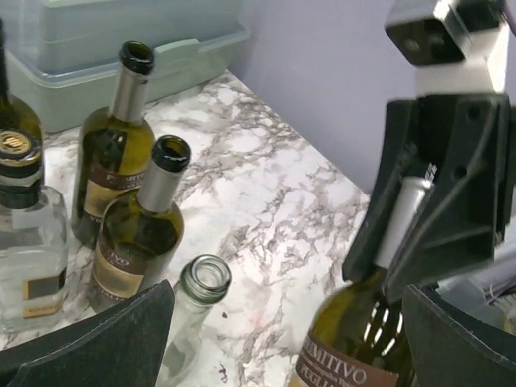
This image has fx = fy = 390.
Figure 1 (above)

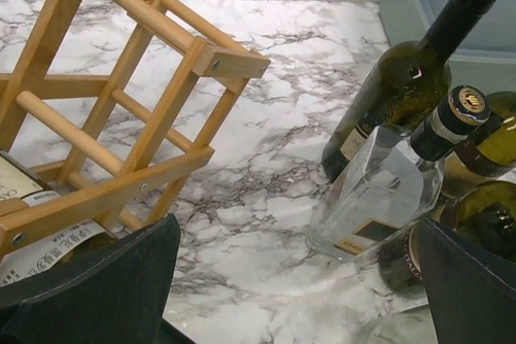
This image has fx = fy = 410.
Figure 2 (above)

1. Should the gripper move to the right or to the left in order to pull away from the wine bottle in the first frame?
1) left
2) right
2
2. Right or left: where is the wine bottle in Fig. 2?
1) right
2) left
1
